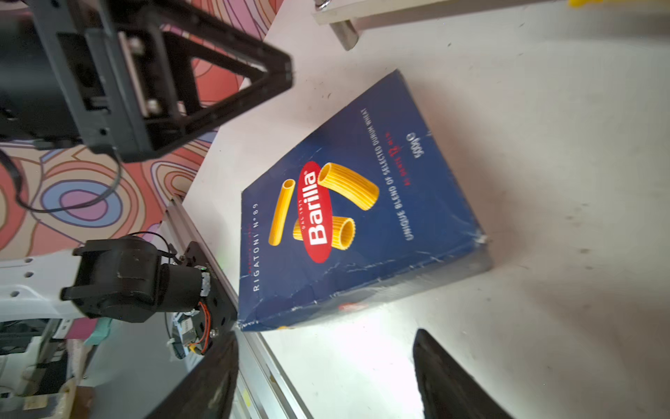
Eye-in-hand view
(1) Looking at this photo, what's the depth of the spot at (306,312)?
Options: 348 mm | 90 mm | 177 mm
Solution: 177 mm
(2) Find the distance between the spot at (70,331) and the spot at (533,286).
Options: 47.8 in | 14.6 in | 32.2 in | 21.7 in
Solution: 32.2 in
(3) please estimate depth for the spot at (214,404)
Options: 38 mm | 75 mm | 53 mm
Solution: 75 mm
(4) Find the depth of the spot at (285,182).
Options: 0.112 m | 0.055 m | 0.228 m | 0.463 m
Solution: 0.228 m
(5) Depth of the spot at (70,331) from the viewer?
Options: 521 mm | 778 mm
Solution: 521 mm
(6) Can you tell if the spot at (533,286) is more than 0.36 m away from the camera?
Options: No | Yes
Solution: No
